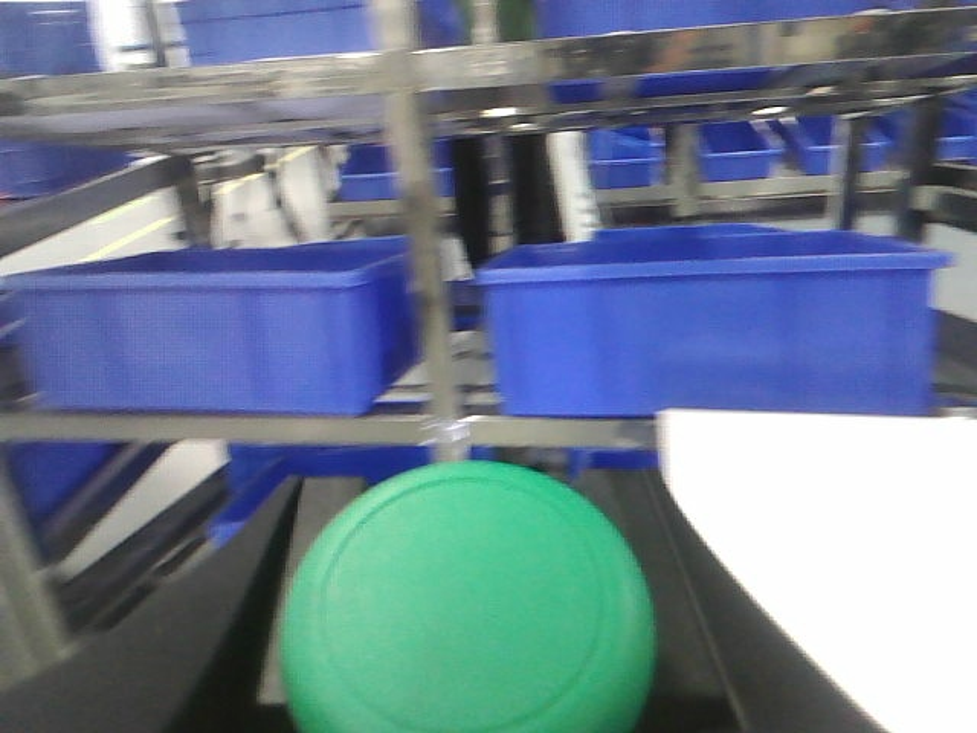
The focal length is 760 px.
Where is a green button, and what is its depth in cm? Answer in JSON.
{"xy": [469, 602], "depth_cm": 8.0}
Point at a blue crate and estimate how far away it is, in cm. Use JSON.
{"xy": [799, 321], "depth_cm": 76.9}
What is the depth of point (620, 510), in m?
0.110
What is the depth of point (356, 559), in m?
0.084
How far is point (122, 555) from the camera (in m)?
1.338
